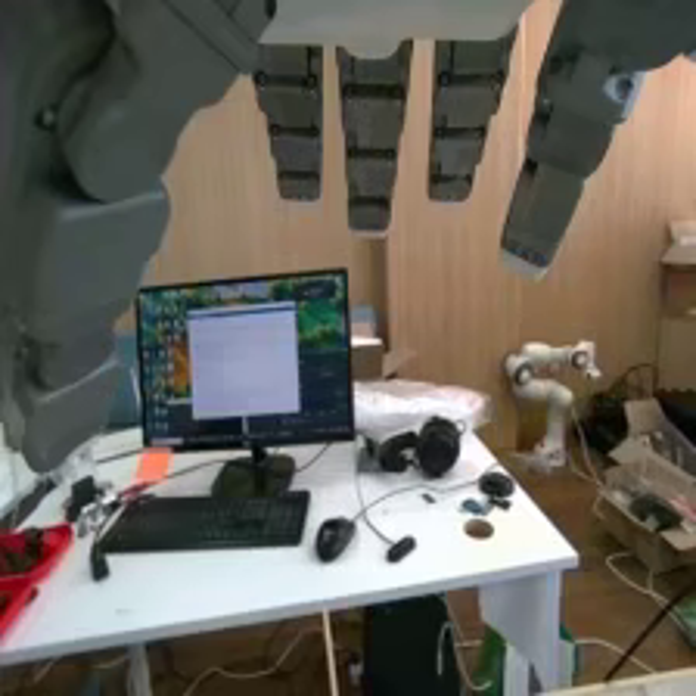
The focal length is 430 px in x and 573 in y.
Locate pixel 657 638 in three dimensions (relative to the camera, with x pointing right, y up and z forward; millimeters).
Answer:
(1142, -824, 1584)

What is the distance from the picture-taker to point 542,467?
260.3 cm

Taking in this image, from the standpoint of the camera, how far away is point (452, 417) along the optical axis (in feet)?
3.818

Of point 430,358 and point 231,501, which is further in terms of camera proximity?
point 430,358

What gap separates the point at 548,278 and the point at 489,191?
2.029 feet

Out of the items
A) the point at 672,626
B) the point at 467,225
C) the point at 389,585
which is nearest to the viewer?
the point at 389,585

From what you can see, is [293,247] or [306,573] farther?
[293,247]

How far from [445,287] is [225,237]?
1.387 meters

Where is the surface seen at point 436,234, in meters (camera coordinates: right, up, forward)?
(0.512, 0.515, 2.595)

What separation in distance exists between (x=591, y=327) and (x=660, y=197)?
78.2 centimetres

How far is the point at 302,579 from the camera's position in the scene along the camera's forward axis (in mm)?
784

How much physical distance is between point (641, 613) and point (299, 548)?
1.582 m

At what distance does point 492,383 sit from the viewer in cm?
274.7

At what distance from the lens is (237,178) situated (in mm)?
2606

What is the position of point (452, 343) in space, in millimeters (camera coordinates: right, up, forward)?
(626, 16, 2680)

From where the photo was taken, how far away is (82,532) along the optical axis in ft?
3.155

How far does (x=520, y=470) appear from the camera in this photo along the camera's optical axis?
2.671m

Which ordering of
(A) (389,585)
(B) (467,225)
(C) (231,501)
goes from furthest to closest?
1. (B) (467,225)
2. (C) (231,501)
3. (A) (389,585)

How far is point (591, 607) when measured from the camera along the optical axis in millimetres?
1732

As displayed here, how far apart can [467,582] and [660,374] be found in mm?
2955

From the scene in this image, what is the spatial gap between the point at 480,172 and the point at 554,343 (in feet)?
3.329

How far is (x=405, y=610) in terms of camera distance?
109.3cm

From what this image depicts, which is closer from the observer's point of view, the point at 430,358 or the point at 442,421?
the point at 442,421
